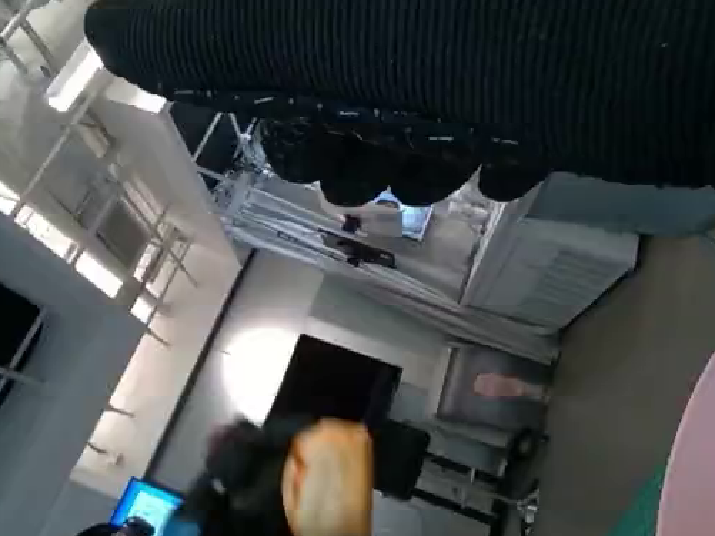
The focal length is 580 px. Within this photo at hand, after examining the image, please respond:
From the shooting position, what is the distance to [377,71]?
3.88 inches

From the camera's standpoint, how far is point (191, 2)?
100 mm

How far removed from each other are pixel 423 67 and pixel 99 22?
0.192 ft

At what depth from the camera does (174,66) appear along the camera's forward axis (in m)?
0.103

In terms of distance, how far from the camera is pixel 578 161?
0.322 feet

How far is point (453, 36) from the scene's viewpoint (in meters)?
0.094

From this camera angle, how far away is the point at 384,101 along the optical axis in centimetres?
10.0

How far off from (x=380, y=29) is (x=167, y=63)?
3.9 centimetres

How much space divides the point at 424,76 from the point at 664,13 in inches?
1.44

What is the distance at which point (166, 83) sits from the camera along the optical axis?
0.346 feet

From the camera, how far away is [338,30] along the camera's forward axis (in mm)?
98

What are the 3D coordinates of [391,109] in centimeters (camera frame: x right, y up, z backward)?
(0.6, 2.8, -10.1)

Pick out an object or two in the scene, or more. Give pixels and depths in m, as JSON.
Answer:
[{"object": "bread", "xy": [328, 481], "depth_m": 0.267}, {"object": "glove", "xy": [500, 46], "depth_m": 0.092}]

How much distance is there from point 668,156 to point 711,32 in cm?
1.9

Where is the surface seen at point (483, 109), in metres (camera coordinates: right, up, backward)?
(0.021, 0.027, -0.097)
